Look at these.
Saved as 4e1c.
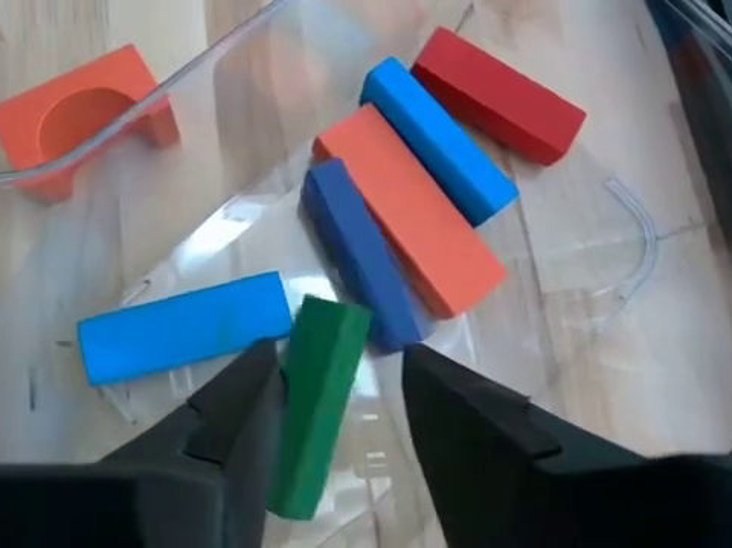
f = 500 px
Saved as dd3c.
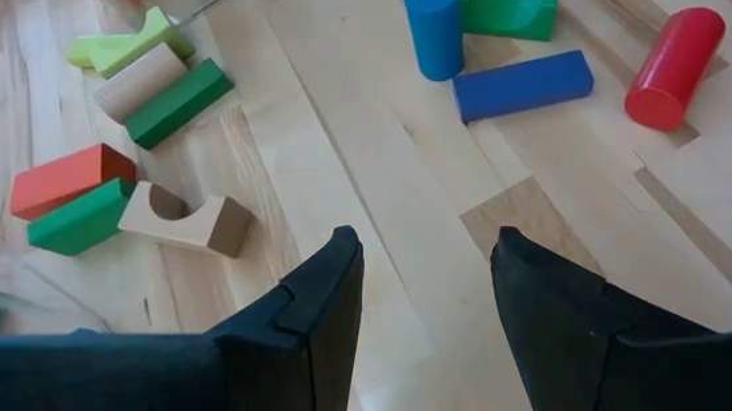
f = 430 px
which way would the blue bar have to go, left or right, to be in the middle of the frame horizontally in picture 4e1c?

Right.

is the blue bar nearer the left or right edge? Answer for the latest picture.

Right.

